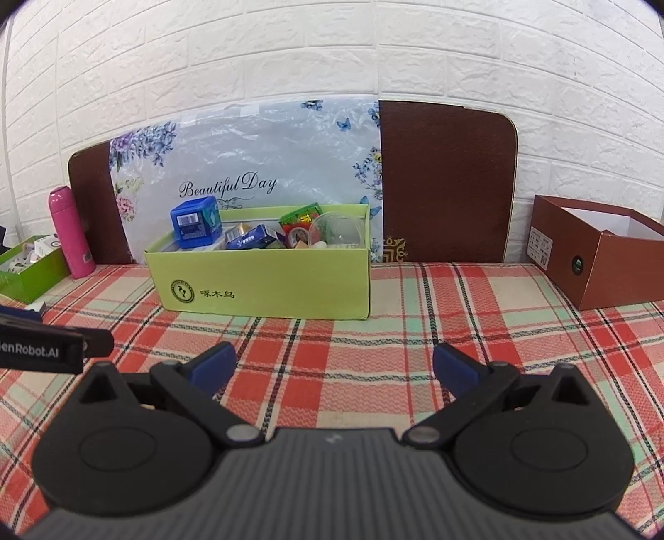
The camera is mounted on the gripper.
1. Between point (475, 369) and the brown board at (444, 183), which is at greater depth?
brown board at (444, 183)
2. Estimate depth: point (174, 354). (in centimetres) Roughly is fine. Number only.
31
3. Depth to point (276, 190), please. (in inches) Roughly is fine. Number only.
18
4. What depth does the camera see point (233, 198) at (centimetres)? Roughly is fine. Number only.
46
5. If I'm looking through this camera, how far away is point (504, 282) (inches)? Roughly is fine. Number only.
15
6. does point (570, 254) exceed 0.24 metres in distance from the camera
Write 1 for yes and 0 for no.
1
